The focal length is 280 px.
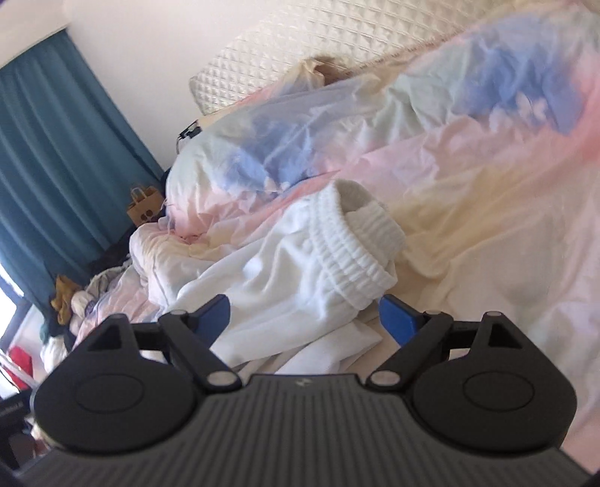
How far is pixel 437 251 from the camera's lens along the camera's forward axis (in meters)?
0.280

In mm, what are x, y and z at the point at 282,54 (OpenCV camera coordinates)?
(-80, -623, 844)

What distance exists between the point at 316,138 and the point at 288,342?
441 mm

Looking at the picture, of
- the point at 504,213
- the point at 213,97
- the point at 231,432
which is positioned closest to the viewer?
the point at 231,432

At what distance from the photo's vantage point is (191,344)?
0.071 metres

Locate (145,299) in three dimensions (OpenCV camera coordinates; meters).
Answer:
(-0.458, 0.196, 0.694)

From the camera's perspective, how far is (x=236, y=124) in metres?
0.644

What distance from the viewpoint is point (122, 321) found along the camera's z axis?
7.5cm

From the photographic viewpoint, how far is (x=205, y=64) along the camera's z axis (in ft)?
3.600

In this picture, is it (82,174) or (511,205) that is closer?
(511,205)

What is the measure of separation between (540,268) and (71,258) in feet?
7.232

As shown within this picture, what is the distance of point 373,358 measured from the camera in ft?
0.749

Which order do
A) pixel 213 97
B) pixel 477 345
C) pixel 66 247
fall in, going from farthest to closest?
1. pixel 66 247
2. pixel 213 97
3. pixel 477 345

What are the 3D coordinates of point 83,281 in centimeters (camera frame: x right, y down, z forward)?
(-153.0, 34.6, 146.0)

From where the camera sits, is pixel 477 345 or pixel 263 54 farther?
pixel 263 54

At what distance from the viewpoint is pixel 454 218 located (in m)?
0.296

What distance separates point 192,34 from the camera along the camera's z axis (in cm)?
98.8

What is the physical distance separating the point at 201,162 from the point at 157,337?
0.657 meters

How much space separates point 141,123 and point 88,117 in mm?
479

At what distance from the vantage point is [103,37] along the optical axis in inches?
45.73

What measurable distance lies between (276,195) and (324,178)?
12.8 centimetres

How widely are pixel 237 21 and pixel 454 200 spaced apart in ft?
3.575

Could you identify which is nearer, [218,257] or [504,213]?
[504,213]
